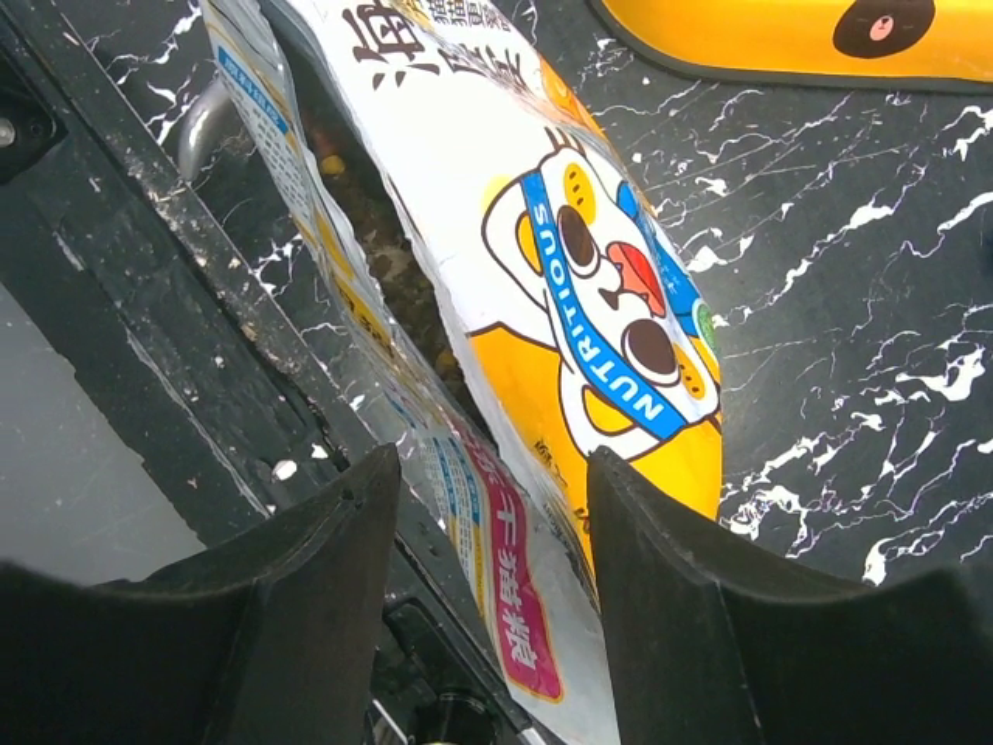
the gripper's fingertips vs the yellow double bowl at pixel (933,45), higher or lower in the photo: lower
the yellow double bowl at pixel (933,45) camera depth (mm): 358
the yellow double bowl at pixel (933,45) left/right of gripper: right
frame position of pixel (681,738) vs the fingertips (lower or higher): lower
